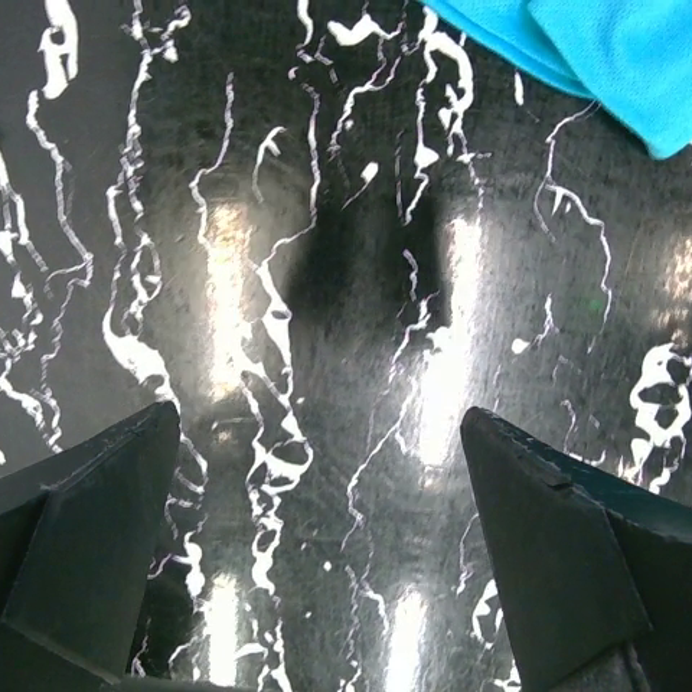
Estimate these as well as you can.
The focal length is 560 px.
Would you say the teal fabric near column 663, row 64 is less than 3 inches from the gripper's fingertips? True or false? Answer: false
